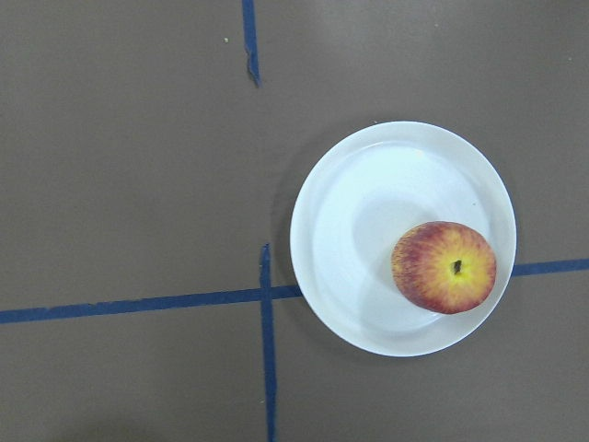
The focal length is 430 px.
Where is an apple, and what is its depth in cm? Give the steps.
Location: (444, 266)
Edge pixels: (392, 267), (495, 267)
Apparent span = 495 − 392 = 103 px
True span ≈ 7.2 cm
Distance = focal length × true span ÷ apparent span = 430 × 7.2 ÷ 103 = 30.1 cm
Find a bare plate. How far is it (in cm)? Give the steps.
Location: (398, 175)
Edge pixels: (403, 122), (403, 355)
Apparent span = 355 − 122 = 233 px
True span ≈ 18.8 cm
Distance = focal length × true span ÷ apparent span = 430 × 18.8 ÷ 233 = 34.7 cm
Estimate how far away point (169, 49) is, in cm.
34.6
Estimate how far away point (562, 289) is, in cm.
37.0
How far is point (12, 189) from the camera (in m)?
0.33
